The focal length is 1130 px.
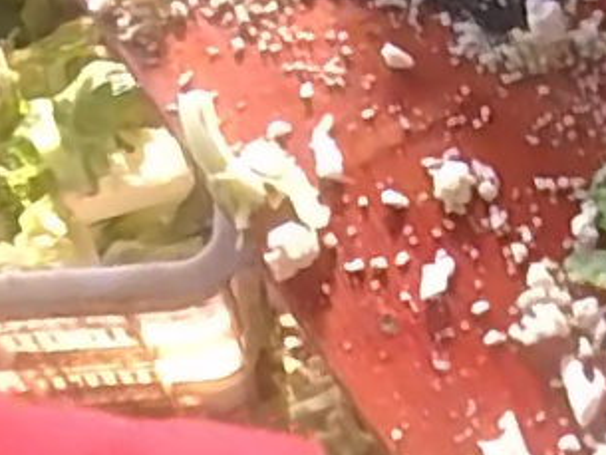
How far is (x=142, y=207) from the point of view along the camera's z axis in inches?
29.06

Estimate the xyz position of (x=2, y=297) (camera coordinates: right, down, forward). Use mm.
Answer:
(-136, 31, 514)

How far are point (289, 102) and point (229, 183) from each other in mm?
46

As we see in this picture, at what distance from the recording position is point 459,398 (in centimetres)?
38.0

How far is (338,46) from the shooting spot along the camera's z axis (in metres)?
0.437

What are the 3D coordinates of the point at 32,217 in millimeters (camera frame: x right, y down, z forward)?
(-170, -6, 711)

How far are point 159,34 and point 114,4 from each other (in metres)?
0.023

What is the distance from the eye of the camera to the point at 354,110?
426 millimetres

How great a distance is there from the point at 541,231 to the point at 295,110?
3.97 inches

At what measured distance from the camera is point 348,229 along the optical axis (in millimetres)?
405

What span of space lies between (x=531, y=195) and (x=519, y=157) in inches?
0.62

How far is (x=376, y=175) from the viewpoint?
0.413m

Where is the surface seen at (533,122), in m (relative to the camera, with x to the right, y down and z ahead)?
(0.085, -0.039, 0.420)

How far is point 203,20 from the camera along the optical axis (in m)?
0.444

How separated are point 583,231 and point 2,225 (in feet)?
1.470

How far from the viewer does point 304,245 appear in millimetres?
394

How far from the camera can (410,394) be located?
382 millimetres
